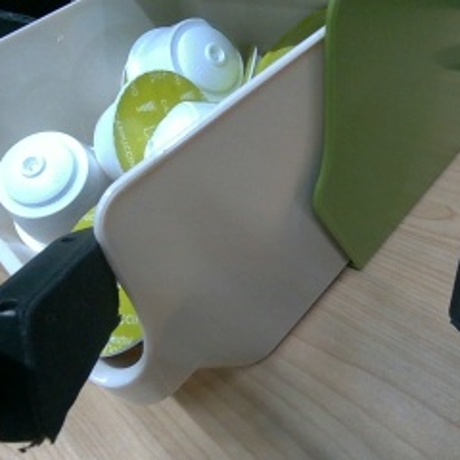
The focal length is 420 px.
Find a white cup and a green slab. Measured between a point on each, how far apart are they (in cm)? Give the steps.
White cup: at (52, 183), depth: about 15.6 cm
Green slab: at (405, 46), depth: about 13.9 cm
Offset in the image plane: about 13.3 cm
Depth offset = 15.6 - 13.9 = 1.7 cm
Distance = sqrt(offset in the image plane^2 + depth offset^2) = sqrt(13.3^2 + 1.7^2) = 13.4 cm
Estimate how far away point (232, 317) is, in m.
0.131
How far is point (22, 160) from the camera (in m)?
0.157
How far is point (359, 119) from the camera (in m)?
0.134
